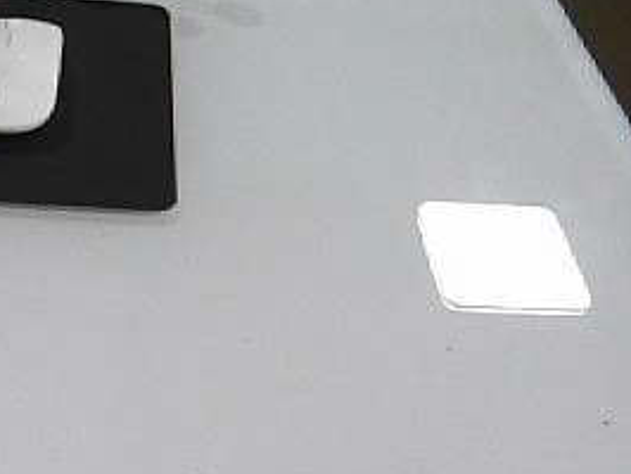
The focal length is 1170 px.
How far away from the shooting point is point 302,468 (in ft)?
1.60

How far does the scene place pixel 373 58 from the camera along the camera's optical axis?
75.0 centimetres

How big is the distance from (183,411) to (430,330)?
134mm

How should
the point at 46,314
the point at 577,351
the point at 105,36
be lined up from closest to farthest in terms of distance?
1. the point at 46,314
2. the point at 577,351
3. the point at 105,36

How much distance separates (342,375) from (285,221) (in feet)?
0.36

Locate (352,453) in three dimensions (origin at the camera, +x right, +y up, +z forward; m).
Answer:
(0.016, -0.093, 0.498)

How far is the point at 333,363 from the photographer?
1.766 ft

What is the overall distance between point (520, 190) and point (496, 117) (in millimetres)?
71

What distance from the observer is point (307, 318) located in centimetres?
55.7

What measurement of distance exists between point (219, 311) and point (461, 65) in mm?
290

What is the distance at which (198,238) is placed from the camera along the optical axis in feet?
1.93

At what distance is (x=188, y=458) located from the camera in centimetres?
48.1

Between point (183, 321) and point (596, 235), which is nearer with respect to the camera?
point (183, 321)

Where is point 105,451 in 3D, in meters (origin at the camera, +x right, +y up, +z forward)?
(-0.087, -0.089, 0.475)

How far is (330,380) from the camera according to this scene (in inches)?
20.82

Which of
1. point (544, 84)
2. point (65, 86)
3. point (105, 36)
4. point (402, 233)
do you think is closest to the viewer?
point (402, 233)

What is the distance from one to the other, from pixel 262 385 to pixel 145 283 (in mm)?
81

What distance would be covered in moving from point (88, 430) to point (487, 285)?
0.22 meters

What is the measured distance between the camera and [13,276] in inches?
21.40

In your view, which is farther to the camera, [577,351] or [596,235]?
[596,235]

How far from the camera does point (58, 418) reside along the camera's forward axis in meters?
0.48

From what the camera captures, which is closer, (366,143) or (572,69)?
(366,143)

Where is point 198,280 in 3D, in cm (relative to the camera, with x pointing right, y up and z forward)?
(-5.7, -2.1, 56.4)
